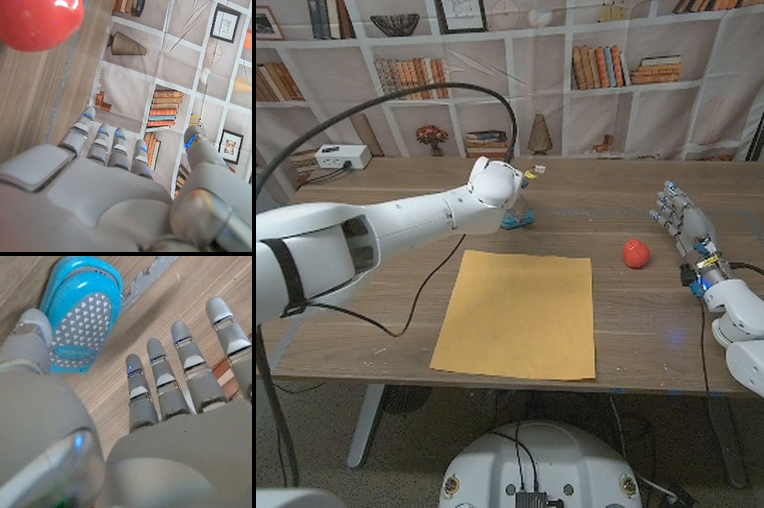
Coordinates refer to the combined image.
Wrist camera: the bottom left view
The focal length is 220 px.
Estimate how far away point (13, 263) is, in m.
0.133
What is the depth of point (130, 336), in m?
0.234
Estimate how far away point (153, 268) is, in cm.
19.0
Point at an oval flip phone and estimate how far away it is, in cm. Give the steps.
Pixel: (77, 314)
Edges: (41, 304), (112, 327)
Size in the image = sqrt((112 - 41)^2 + (327 - 304)^2) = 75 px
Real size ≈ 5.1 cm
Distance from the camera = focal length * real size / size in the image = 220 * 5.1 / 75 = 15.0 cm
